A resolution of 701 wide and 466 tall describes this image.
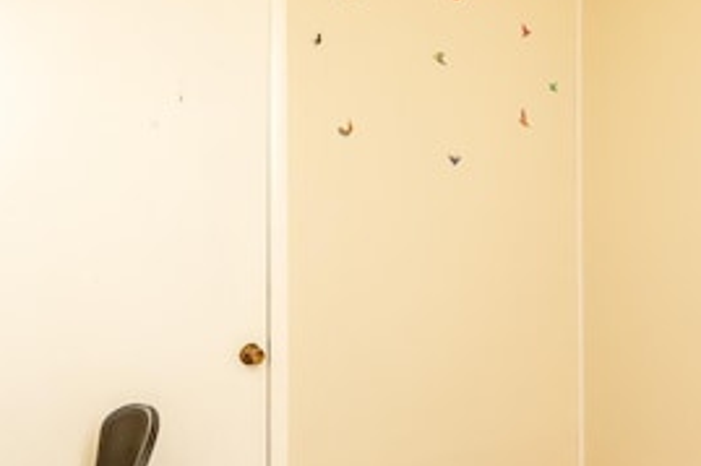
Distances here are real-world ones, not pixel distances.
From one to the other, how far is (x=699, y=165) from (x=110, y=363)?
206cm

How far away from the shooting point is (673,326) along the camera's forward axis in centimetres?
302

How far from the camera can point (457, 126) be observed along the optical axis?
9.87ft

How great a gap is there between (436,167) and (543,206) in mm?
532

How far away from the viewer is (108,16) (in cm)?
229

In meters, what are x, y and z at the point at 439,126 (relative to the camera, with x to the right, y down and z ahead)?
(0.31, -0.37, 2.96)

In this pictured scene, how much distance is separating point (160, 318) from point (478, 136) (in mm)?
1350

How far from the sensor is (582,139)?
132 inches

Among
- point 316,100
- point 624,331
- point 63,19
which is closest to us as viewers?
point 63,19

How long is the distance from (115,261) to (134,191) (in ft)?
0.66

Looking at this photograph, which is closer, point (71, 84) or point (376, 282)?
point (71, 84)

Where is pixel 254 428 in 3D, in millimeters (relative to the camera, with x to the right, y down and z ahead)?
(-294, 593, 2534)

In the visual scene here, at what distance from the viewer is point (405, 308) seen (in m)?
2.88

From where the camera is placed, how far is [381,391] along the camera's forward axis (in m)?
2.82

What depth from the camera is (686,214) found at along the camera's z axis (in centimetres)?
299

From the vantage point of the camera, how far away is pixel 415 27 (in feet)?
9.55

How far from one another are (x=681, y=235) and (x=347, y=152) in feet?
4.03

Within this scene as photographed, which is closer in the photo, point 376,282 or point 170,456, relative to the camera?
point 170,456

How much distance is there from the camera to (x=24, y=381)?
84.6 inches

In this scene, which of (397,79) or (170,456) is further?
(397,79)

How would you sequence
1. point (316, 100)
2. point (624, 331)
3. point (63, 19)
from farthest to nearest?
point (624, 331) → point (316, 100) → point (63, 19)

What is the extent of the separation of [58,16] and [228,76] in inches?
20.0

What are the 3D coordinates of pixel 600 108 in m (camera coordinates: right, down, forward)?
(0.96, -0.48, 3.28)
